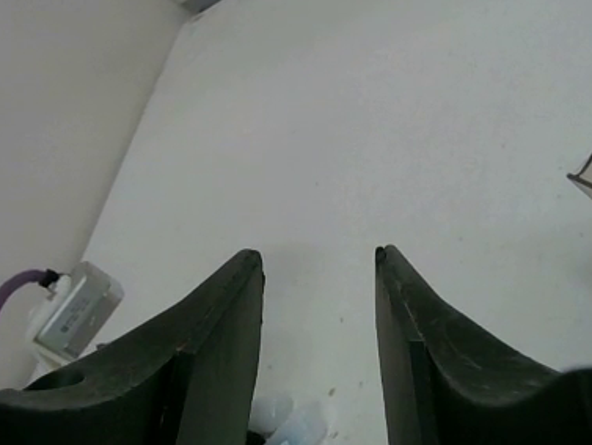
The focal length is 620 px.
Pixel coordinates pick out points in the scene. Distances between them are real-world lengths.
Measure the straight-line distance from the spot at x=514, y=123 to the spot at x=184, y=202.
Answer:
39.7 centimetres
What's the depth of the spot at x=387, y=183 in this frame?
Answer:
43.7 centimetres
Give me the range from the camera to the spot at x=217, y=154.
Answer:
66.3 centimetres
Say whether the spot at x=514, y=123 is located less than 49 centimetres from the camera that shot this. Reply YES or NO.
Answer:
YES
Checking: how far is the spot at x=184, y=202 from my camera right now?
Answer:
67.3 centimetres
